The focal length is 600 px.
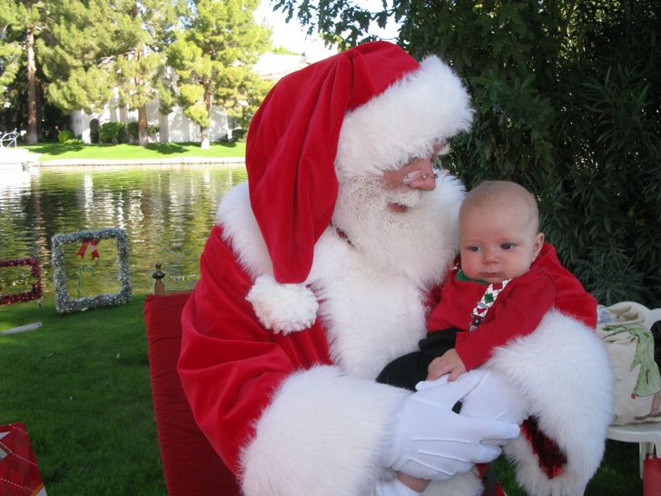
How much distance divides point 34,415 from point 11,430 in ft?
6.70

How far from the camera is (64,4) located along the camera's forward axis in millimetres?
30541

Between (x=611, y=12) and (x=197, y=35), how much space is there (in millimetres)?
29440

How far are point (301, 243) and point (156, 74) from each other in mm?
33153

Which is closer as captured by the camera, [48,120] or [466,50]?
[466,50]

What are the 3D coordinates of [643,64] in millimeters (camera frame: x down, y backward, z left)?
(-948, -3074, -1614)

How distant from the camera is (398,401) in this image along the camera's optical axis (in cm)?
141

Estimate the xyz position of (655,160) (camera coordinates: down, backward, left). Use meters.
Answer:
(-0.41, -2.82, -1.54)

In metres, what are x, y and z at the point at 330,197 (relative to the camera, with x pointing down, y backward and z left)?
(-0.13, -1.54, 0.00)

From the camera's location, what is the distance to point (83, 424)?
3.77 meters

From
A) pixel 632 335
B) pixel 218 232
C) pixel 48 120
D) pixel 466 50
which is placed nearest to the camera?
pixel 218 232

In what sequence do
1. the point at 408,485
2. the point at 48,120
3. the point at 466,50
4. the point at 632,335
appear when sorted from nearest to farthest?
1. the point at 408,485
2. the point at 632,335
3. the point at 466,50
4. the point at 48,120

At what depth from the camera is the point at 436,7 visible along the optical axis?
10.7ft

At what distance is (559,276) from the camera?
5.62 feet

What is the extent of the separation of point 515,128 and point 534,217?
4.51 ft

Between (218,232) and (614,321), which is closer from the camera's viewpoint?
(218,232)

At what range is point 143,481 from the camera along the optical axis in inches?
125

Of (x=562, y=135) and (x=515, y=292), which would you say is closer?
(x=515, y=292)

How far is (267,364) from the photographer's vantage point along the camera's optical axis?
4.94ft

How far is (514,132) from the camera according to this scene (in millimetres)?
3129

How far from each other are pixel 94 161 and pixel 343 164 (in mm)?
28545

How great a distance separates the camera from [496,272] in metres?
1.63

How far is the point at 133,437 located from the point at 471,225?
2.80 metres
